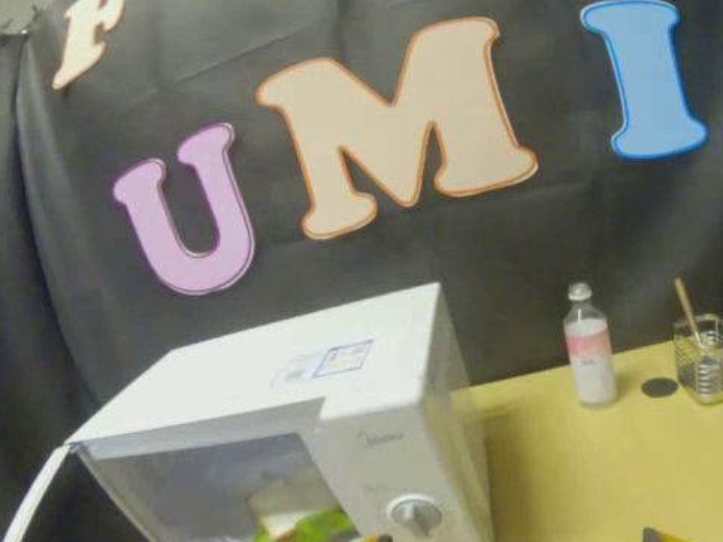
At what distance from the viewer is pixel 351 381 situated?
0.365 metres

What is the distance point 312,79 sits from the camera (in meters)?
0.675

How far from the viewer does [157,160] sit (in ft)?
2.552

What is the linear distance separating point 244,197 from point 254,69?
0.785 feet

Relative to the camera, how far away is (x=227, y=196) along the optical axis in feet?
2.505

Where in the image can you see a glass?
[708, 359]

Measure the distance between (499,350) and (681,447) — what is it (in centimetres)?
34.7

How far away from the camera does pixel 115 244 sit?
2.786 ft

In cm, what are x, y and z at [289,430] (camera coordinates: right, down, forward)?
(-6.4, 14.1, 36.4)

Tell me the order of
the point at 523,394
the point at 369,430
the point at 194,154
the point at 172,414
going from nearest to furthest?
the point at 369,430 < the point at 172,414 < the point at 523,394 < the point at 194,154

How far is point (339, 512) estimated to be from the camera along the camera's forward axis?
1.465 ft

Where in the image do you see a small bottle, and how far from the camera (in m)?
[589,345], 0.553 m

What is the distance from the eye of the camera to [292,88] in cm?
68.6

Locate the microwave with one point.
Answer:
[329,423]

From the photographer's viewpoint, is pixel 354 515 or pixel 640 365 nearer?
pixel 354 515

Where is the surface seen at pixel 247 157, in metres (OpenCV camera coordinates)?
(-0.193, -0.208, 0.737)

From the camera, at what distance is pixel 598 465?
454 mm

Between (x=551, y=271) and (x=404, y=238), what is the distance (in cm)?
23.0

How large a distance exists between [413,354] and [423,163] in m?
0.387

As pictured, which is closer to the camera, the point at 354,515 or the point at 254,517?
the point at 354,515
